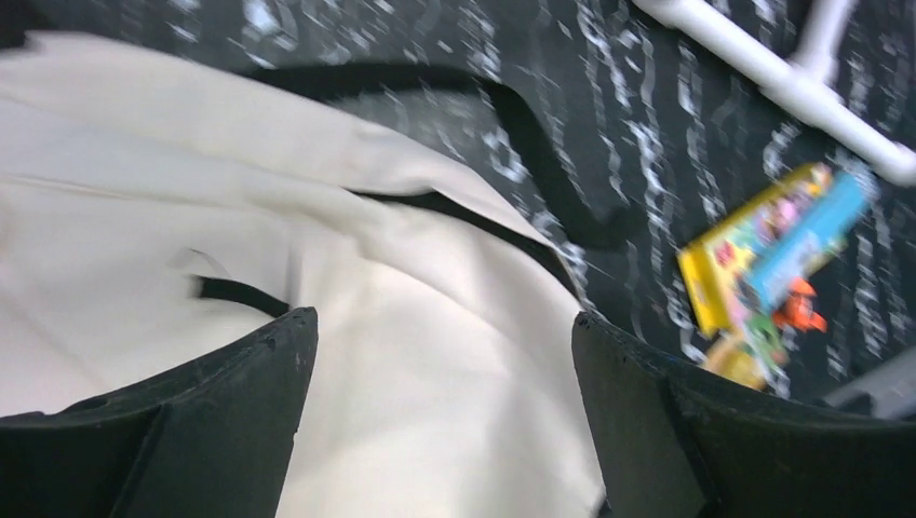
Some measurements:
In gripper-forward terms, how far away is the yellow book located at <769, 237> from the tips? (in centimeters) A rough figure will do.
22 cm
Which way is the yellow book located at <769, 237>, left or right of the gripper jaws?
Right
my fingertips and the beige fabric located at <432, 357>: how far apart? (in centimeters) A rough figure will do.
14 cm
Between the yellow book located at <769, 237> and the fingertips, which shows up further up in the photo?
The yellow book located at <769, 237>
